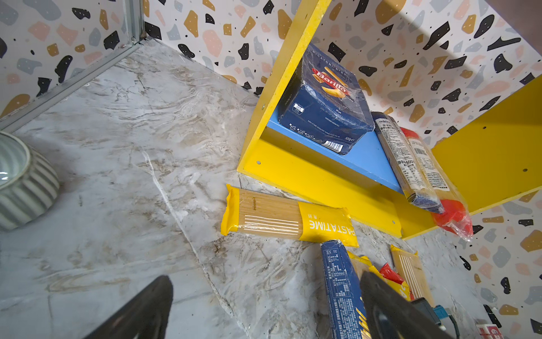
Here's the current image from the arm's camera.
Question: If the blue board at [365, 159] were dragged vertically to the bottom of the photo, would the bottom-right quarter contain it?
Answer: yes

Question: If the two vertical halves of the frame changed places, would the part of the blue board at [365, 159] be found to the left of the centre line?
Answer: yes

